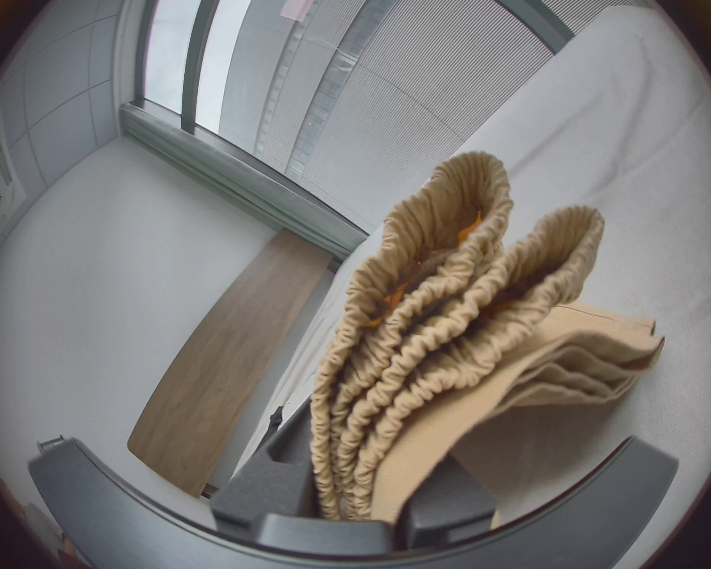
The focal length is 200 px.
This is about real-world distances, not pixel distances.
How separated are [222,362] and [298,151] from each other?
1159 millimetres

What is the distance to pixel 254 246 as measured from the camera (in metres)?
1.167

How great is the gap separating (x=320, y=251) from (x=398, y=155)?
74.2cm

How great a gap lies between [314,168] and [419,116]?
2.033 feet

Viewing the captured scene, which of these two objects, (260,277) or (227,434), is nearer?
(227,434)

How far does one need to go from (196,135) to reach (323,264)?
4.246 ft

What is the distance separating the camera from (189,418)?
0.609 meters

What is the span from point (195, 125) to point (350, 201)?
131.2 cm

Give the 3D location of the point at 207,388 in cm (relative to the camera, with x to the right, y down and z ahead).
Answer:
(-64.6, 45.8, 70.6)

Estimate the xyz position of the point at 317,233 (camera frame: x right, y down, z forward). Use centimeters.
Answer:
(-23.1, -31.1, 120.5)

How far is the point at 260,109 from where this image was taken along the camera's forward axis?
84.6 centimetres

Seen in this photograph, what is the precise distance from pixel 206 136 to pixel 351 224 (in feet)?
3.974

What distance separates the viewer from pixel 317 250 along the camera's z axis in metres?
1.295

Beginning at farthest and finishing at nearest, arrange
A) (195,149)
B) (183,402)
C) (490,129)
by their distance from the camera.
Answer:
(195,149) > (183,402) > (490,129)

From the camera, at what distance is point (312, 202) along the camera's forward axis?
111.3cm

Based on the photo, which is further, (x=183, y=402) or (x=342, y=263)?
(x=342, y=263)

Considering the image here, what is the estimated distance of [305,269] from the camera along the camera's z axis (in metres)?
1.196

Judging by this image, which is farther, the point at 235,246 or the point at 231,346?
the point at 235,246

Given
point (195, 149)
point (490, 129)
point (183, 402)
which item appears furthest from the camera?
point (195, 149)

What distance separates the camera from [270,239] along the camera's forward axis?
4.086 ft

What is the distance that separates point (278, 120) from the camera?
877mm

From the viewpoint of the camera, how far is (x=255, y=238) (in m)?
1.194

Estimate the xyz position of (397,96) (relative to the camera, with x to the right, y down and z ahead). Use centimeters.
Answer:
(17.9, -78.7, 65.1)
